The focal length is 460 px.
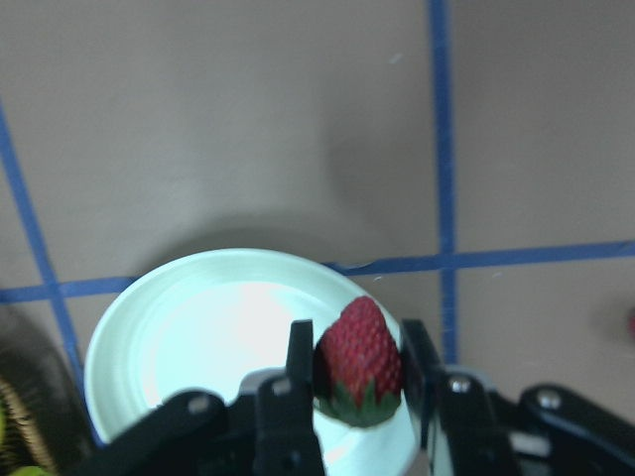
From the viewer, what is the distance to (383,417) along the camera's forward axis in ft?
0.45

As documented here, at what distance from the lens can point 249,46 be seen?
235 millimetres

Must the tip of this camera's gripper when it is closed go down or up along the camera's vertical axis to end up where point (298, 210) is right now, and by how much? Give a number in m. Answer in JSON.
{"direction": "up", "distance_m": 0.053}

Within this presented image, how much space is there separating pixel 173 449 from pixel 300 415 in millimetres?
27

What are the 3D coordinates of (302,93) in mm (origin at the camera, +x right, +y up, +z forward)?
(-12, 74, 242)

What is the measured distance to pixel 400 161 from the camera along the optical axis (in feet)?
0.82

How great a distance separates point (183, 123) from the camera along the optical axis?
0.25 metres

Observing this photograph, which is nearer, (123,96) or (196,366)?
(123,96)

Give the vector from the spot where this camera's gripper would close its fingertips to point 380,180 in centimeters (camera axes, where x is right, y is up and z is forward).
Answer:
(1.9, 6.9, 9.6)

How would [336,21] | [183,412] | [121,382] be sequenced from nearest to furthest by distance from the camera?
1. [183,412]
2. [336,21]
3. [121,382]

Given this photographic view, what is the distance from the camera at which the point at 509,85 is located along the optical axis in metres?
0.24

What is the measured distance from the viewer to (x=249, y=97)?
0.797ft

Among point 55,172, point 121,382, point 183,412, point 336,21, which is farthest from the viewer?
point 121,382

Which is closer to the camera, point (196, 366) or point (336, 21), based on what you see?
point (336, 21)

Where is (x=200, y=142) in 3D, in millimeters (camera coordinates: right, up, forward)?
(-67, 51, 251)

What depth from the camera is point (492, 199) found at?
25.7 cm

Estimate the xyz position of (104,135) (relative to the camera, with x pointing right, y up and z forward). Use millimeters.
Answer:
(-120, 55, 251)

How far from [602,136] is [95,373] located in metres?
0.31

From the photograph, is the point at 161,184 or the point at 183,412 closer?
the point at 183,412

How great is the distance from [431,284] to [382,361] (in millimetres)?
144

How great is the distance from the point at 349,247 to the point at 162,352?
13.1cm

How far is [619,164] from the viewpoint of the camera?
0.817 feet

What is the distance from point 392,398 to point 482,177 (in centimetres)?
15.6

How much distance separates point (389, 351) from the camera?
0.462 ft

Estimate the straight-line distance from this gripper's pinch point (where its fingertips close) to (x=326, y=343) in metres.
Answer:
0.02

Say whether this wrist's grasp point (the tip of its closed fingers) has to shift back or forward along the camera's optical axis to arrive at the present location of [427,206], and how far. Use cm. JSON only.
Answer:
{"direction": "forward", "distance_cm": 10.0}
